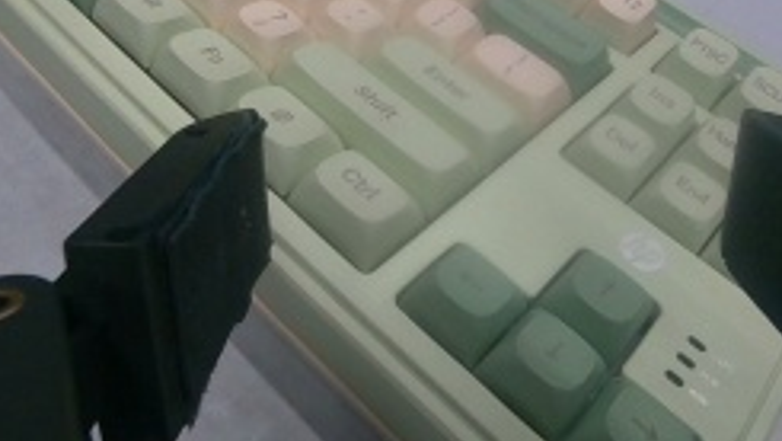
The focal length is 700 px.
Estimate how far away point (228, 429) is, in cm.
12.6
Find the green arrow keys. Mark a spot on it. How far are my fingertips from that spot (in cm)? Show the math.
Where the fingertips would meet: at (497, 174), depth ~ 11.2 cm
Green arrow keys: at (550, 346), depth ~ 12.2 cm
Forward = object depth - fingertip depth = 12.2 - 11.2 = 1.0 cm
Right of the fingertips ~ 1.0 cm
Down from the fingertips ~ 3.1 cm
Straight-line distance = sqrt(forward**2 + right**2 + down**2) = sqrt(1.0**2 + 1.0**2 + 3.1**2) = 3.4 cm
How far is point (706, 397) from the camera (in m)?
0.128
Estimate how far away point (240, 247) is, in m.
0.087
